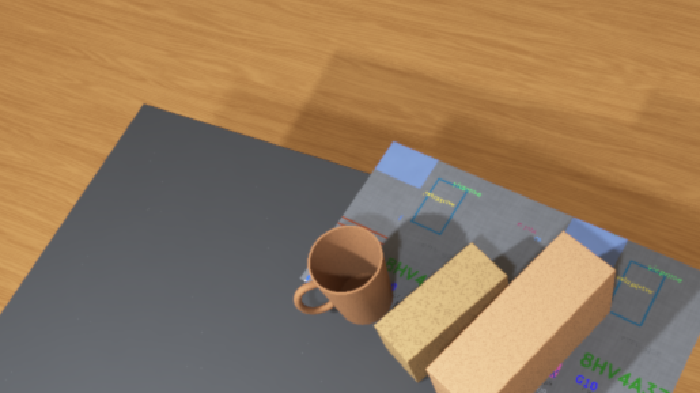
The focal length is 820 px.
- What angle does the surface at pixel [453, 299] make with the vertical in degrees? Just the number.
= 90
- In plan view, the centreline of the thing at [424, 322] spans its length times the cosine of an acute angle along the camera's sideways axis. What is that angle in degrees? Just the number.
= 38
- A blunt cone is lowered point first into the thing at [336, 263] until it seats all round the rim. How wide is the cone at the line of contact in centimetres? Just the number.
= 9
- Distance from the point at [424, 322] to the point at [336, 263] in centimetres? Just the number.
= 16
